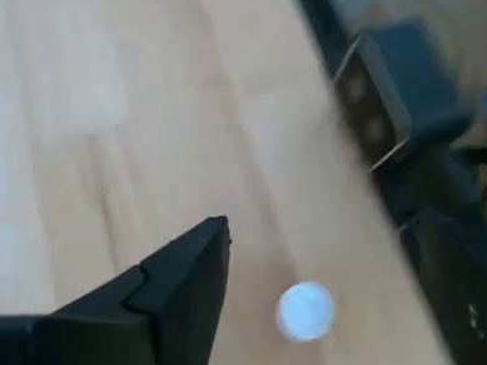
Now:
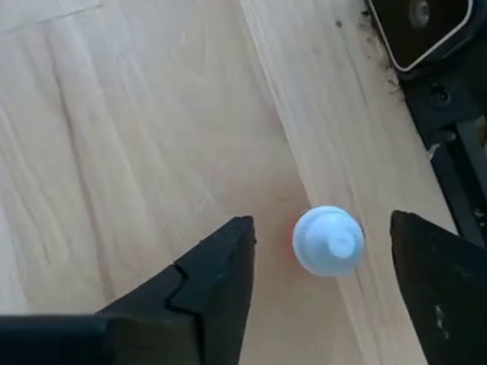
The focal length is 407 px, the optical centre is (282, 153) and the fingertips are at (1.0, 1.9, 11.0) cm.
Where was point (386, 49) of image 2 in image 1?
[360, 149]
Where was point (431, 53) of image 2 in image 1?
[385, 160]
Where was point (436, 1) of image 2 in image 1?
[383, 125]
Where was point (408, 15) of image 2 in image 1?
[366, 133]
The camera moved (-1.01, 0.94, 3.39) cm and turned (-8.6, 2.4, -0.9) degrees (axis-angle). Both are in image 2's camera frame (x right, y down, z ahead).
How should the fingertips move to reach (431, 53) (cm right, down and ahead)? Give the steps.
In image 1: (385, 160)
Lens distortion: small
Corrected for the turn = (385, 160) rotated by (8.6, -2.4, 0.9) degrees = (368, 100)
Parallax in x = 368 - 431 = -63 px
Pixels from centre = 368 - 282 = 86 px
Depth = (focal length · move right - pixels from centre · move ahead) / parallax = (407 · (-1.01) - 86 · 3.39) / (-63) = (-411.07 - 291.54) / (-63) = -702.61 / (-63) = 11.2 cm
Right of the camera = (x - centre x) · depth / focal length = (431 - 282) · 11.2 / 407 = 4.1 cm
Down from the camera = (y - centre y) · depth / focal length = (53 - 153) · 11.2 / 407 = -2.8 cm
From the fingertips = (right, down, depth) - fingertips = (4.1, -2.8, 11.2) - (1.0, 1.9, 11.0) = (3.1, -4.7, 0.2) cm
Between the fingers? no
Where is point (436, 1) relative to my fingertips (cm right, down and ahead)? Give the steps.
In image 1: (383, 125)
Lens distortion: small
Corrected for the turn = (383, 125) rotated by (8.6, -2.4, 0.9) degrees = (368, 65)
Parallax in x = 368 - 436 = -68 px
Pixels from centre = 368 - 282 = 86 px
Depth = (focal length · move right - pixels from centre · move ahead) / parallax = (407 · (-1.01) - 86 · 3.39) / (-68) = (-411.07 - 291.54) / (-68) = -702.61 / (-68) = 10.3 cm
Right of the camera = (x - centre x) · depth / focal length = (436 - 282) · 10.3 / 407 = 3.9 cm
Down from the camera = (y - centre y) · depth / focal length = (1 - 153) · 10.3 / 407 = -3.8 cm
From the fingertips = (right, down, depth) - fingertips = (3.9, -3.8, 10.3) - (1.0, 1.9, 11.0) = (2.9, -5.7, -0.7) cm
Between the fingers? no
